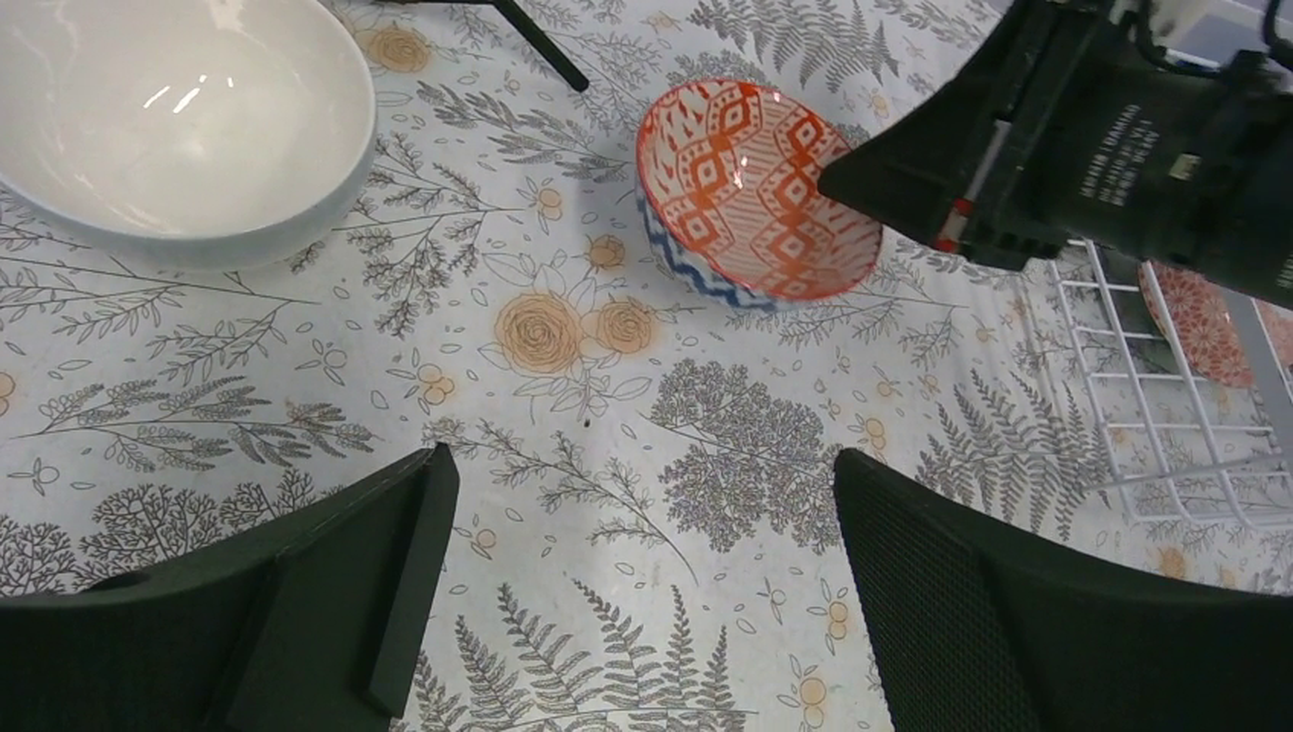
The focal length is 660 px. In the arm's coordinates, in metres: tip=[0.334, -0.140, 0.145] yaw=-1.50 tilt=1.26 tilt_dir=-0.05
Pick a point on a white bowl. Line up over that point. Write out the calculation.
White bowl: at (183, 122)
Spot straight below the gripper: (530, 531)
Offset right in the image ~ -0.149 m
Offset up in the image ~ 0.145 m
Image right, in the arm's axes = (cos(yaw), sin(yaw)) = (cos(-1.50), sin(-1.50)) = (0.071, -0.997)
Image up, in the arm's axes = (-sin(yaw), cos(yaw)) = (0.997, 0.071)
Move = offset right * image right + offset up * image up = -0.149 * (0.071, -0.997) + 0.145 * (0.997, 0.071) = (0.134, 0.159) m
Goal = tip + move = (0.334, -0.140) + (0.134, 0.159) = (0.468, 0.019) m
Length of the move = sqrt(0.134**2 + 0.159**2) = 0.208 m
Lined up before the move (within 0.02 m)? 0.208 >= 0.02, so no
